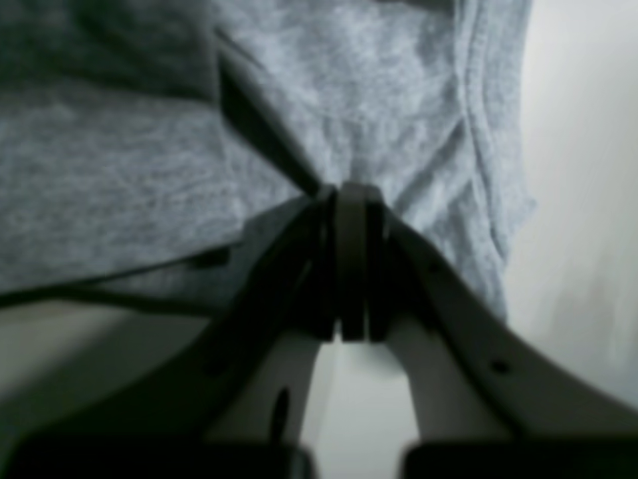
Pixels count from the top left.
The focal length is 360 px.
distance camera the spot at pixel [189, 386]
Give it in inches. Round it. 2 inches.
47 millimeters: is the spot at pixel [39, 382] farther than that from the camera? Yep.
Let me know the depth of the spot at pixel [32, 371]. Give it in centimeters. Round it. 9 centimeters.
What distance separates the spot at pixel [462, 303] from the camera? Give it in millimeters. 68 millimeters.
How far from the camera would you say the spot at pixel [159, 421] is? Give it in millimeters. 50 millimeters.
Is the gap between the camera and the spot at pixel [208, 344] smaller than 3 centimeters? Nope.
